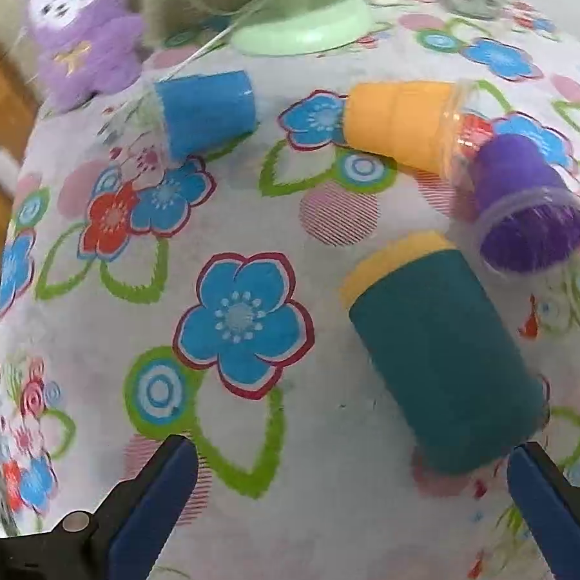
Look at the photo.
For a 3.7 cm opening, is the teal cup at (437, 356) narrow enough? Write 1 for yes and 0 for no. 0
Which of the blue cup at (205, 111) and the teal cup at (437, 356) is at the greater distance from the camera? The blue cup
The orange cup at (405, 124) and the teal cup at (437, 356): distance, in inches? 6.0 in
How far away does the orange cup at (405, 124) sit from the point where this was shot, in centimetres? 22.5 cm
